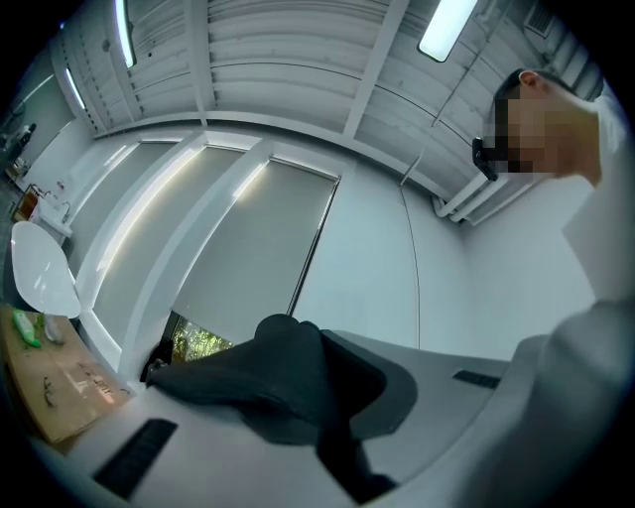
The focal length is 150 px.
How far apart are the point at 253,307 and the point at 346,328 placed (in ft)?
1.816

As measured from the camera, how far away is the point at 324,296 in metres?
0.769

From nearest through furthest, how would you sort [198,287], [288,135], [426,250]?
[198,287] → [426,250] → [288,135]

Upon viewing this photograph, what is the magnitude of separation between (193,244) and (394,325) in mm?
1348

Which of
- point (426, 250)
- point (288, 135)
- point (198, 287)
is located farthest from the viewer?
point (288, 135)

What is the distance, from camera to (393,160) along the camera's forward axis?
1.186 meters

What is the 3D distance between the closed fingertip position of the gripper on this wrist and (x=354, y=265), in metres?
0.798

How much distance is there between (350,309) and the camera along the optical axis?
2.514 feet

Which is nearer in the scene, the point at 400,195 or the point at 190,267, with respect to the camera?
the point at 190,267

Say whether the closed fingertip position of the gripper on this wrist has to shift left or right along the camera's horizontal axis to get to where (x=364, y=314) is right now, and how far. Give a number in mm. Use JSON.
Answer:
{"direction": "right", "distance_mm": 259}

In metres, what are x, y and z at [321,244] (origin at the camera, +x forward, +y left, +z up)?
(0.878, -0.036, 0.061)

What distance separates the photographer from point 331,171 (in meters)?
1.388

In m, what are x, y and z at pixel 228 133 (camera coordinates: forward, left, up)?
(1.246, 0.966, 1.351)

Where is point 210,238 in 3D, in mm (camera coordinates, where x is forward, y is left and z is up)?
(959, 766, 120)

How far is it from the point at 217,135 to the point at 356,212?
182.6cm

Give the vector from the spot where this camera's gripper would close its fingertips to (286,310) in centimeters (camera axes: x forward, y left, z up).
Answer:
(76.2, 18.8, -28.3)

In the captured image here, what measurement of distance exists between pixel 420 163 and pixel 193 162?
2.435 m

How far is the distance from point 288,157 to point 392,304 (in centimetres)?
161.8

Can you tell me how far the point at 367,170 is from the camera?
4.412 ft

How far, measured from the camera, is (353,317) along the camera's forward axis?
0.751 meters

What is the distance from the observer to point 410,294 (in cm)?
86.4

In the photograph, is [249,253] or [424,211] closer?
[249,253]

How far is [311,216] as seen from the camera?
1.187 meters

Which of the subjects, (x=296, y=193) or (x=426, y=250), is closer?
(x=426, y=250)

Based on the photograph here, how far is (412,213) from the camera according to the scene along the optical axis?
1.200 meters

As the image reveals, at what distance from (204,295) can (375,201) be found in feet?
4.677

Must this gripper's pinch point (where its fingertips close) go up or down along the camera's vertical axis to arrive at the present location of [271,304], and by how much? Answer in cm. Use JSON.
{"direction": "down", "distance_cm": 24.7}
